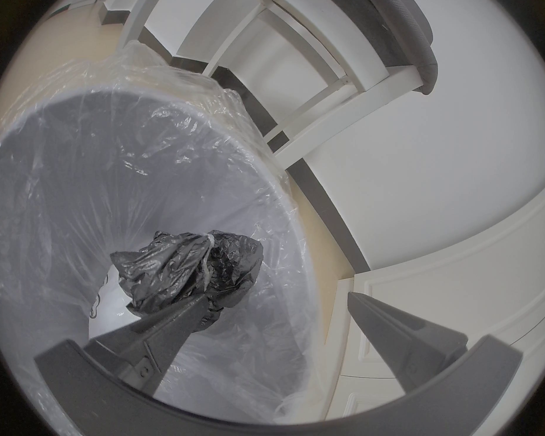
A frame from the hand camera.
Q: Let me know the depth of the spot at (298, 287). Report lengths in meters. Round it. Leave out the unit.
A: 0.10
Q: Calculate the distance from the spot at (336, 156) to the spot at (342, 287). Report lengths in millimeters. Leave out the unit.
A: 565
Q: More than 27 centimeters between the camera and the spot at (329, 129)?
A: Nope.
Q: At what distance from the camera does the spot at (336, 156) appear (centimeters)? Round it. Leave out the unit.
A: 58
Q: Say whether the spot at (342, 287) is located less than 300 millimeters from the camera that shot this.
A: Nope.
